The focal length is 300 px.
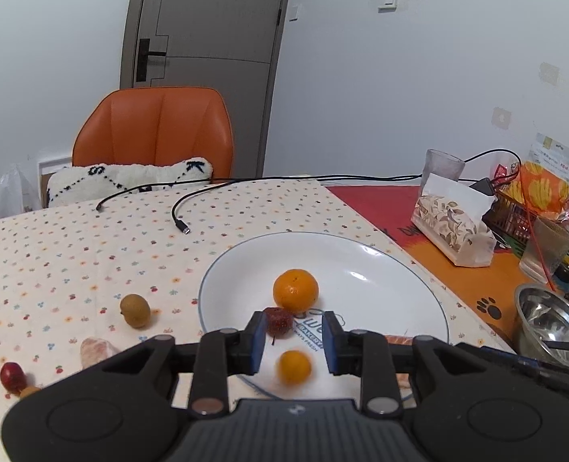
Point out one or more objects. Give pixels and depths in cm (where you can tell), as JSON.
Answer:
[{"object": "dark red fruit", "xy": [278, 321], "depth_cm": 22.2}, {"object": "white plate", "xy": [379, 268], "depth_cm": 29.4}, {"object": "cable", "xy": [182, 227]}, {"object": "kiwi", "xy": [135, 311], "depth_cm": 21.3}]

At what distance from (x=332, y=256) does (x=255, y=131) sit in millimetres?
1603

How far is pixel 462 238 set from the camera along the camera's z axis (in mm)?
364

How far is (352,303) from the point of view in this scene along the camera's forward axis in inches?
10.86

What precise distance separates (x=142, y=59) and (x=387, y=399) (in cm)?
168.1

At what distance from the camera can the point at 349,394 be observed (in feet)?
0.613

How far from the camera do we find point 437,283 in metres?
0.325

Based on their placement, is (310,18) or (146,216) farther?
(310,18)

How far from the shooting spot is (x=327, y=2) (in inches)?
43.98

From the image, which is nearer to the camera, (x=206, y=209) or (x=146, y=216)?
(x=146, y=216)

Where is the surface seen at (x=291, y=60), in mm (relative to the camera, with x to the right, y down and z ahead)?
(30, -936, 1453)

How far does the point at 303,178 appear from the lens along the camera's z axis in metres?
0.584

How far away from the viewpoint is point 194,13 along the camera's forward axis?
1.225 meters

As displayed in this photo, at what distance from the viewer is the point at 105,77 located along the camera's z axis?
1.192 m

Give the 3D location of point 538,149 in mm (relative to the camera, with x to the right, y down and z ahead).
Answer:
(612, -211, 511)

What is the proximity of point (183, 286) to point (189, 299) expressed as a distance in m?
0.020

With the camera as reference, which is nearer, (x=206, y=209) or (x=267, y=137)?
(x=206, y=209)

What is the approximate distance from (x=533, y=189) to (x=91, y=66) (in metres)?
1.840
